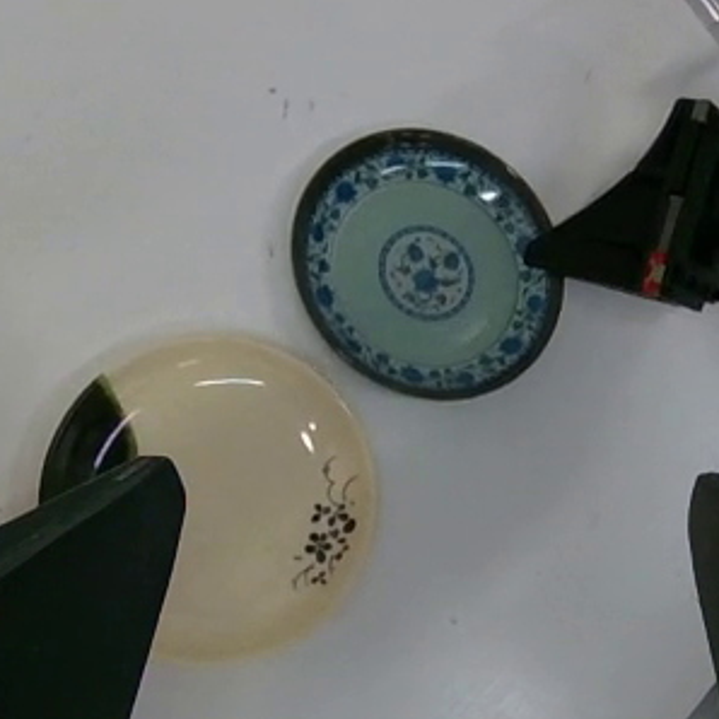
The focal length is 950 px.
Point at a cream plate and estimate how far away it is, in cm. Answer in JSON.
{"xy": [266, 447], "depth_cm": 45.9}
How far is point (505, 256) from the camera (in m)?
0.534
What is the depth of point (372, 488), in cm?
47.0
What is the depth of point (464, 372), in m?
0.506
